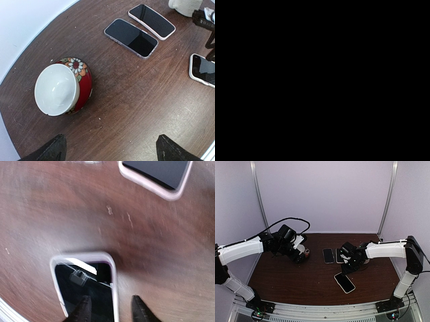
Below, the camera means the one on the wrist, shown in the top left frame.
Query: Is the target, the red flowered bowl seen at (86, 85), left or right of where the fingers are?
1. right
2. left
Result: 2. left
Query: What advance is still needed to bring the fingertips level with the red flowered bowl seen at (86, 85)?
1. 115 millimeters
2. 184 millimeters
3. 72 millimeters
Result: 2. 184 millimeters
